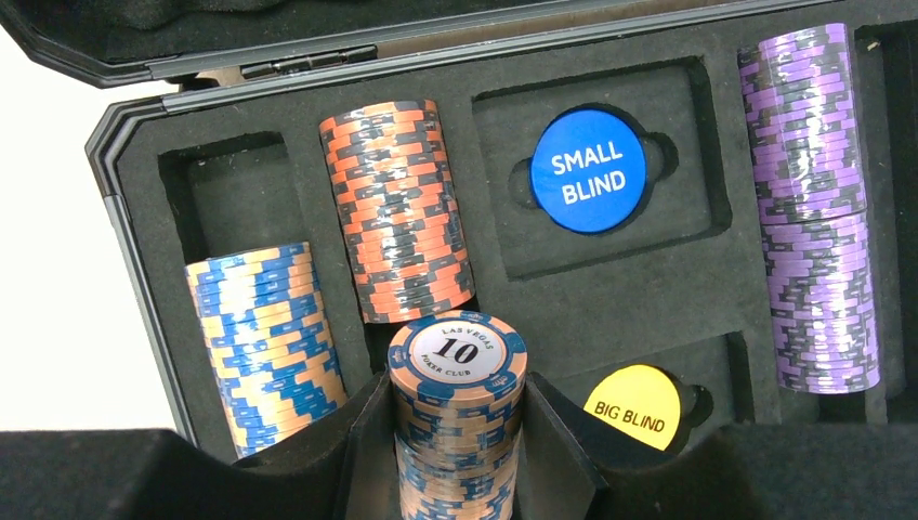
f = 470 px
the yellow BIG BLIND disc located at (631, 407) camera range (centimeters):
20.1
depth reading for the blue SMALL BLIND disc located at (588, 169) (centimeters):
18.7
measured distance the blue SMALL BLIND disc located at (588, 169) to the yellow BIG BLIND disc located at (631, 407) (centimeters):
10.3
